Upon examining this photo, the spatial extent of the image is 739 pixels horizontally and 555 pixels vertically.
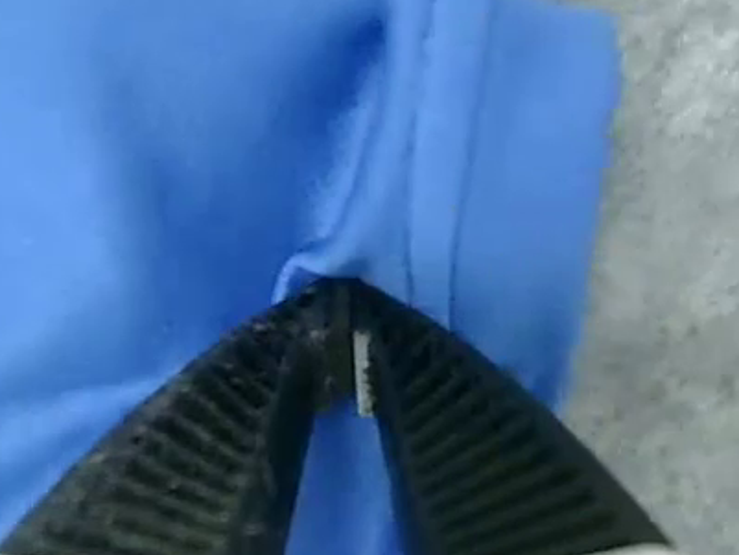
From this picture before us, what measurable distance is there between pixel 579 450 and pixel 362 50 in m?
0.06

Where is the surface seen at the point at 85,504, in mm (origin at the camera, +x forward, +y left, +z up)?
(91, 30, -24)

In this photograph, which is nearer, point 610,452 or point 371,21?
point 371,21

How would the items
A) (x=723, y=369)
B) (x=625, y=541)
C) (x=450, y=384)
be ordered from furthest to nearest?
(x=723, y=369)
(x=450, y=384)
(x=625, y=541)

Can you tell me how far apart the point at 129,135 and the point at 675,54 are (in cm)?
7.7

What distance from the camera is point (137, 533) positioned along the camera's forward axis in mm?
87

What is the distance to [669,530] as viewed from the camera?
0.470ft

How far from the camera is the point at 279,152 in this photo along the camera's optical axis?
11.9 centimetres

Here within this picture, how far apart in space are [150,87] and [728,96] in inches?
3.20

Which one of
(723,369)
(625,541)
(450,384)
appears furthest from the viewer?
(723,369)

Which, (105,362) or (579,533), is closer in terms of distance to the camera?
(579,533)

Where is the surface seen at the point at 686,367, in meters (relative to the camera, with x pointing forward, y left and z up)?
(0.133, -0.050, -0.014)

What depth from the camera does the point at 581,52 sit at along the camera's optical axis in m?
0.11

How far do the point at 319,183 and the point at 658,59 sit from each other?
5.1 cm

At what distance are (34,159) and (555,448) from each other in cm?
7.8

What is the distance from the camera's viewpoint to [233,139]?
0.12 metres

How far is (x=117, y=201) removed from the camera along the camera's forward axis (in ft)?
0.38

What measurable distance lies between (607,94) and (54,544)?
8.8 cm

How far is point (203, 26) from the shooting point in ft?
0.36

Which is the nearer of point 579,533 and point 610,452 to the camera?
point 579,533

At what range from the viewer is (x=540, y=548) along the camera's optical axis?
3.38 inches

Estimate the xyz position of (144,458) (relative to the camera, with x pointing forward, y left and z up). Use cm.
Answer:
(9.6, 2.5, -2.0)

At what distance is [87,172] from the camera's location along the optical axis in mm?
116
